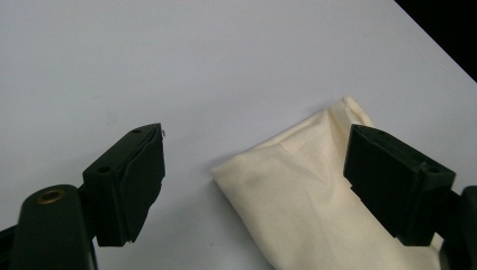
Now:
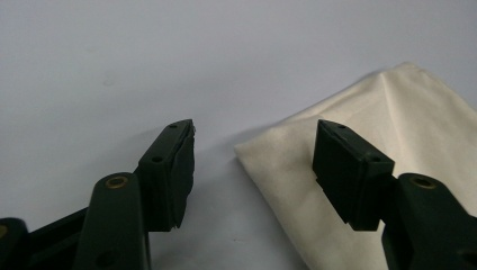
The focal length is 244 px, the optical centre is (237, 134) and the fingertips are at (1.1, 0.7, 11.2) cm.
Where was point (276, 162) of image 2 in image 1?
[242, 180]
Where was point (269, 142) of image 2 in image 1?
[237, 165]
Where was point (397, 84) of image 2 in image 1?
[337, 119]
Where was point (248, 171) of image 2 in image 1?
[221, 189]
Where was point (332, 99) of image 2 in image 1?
[290, 130]
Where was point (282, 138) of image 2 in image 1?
[249, 163]
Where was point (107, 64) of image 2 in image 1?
[108, 107]
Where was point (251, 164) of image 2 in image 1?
[224, 183]
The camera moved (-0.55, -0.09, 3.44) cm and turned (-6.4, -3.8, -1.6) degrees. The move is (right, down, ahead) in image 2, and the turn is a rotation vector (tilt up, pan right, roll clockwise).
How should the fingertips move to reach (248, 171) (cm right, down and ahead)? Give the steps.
Same point in image 1: (221, 189)
Lens distortion: small, but the parallax is too slight for a reliable depth
Depth ≈ 11.9 cm
Right of the camera = (x − centre x) × depth ÷ focal length = (248 − 237) × 11.9 ÷ 244 = 0.5 cm
Down from the camera = (y − centre y) × depth ÷ focal length = (171 − 134) × 11.9 ÷ 244 = 1.8 cm
From the fingertips = (right, down, depth) − fingertips = (0.5, 1.8, 11.9) − (1.1, 0.7, 11.2) = (-0.6, 1.1, 0.7) cm
Between the fingers? maybe
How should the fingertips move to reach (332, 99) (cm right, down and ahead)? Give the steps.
Same point in image 1: (290, 130)
Lens distortion: small
Without the rotation = (290, 130) rotated by (6.4, 3.8, 1.6) degrees = (308, 104)
Shift in x = 308 − 332 = -24 px
Pixels from centre = 308 − 237 = 71 px
Depth = (focal length × move right − pixels from centre × move ahead) ÷ shift = (244 × (-0.55) − 71 × 3.44) ÷ (-24) = (-134.2 − 244.24) ÷ (-24) = -378.44 ÷ (-24) = 15.8 cm
Right of the camera = (x − centre x) × depth ÷ focal length = (332 − 237) × 15.8 ÷ 244 = 6.2 cm
Down from the camera = (y − centre y) × depth ÷ focal length = (99 − 134) × 15.8 ÷ 244 = -2.3 cm
From the fingertips = (right, down, depth) − fingertips = (6.2, -2.3, 15.8) − (1.1, 0.7, 11.2) = (5.1, -3.0, 4.6) cm
Between the fingers? no
